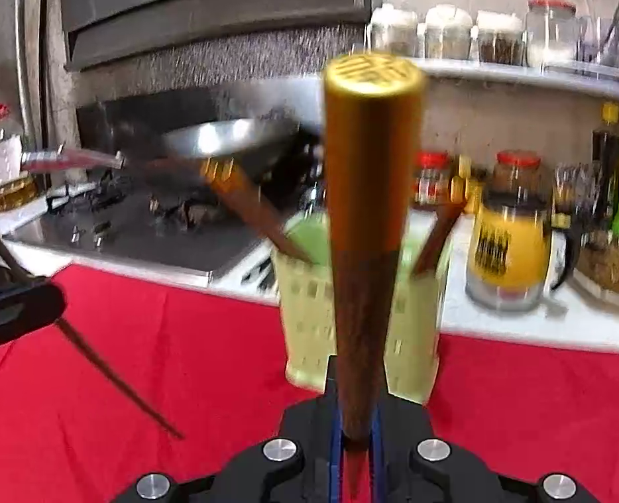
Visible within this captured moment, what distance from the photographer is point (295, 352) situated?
37.1 cm

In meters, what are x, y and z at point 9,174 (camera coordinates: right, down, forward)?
(-1.015, -0.265, 1.083)

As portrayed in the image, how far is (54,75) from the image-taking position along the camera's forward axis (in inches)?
42.73

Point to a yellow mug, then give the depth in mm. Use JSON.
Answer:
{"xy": [507, 246], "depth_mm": 413}

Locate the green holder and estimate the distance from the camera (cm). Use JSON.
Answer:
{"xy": [309, 319], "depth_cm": 34.1}

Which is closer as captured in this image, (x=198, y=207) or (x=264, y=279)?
(x=264, y=279)

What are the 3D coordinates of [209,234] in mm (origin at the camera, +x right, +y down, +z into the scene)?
(-174, -29, 699)

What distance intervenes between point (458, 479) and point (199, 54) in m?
1.005

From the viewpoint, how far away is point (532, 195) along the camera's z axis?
44.3 cm

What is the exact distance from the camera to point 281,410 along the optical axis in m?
0.347

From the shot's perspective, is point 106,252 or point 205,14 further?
point 205,14

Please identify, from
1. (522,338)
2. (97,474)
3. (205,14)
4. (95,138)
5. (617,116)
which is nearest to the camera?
(97,474)

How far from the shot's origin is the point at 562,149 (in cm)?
66.4

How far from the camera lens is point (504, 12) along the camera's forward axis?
1.978 feet

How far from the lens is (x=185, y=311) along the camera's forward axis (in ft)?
1.637

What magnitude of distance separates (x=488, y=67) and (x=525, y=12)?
0.643ft

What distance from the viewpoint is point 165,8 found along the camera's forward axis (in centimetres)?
81.8

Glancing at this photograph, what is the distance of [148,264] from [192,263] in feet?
0.260

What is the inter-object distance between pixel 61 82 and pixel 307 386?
4.227ft

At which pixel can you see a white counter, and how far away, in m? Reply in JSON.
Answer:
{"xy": [580, 333], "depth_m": 0.399}
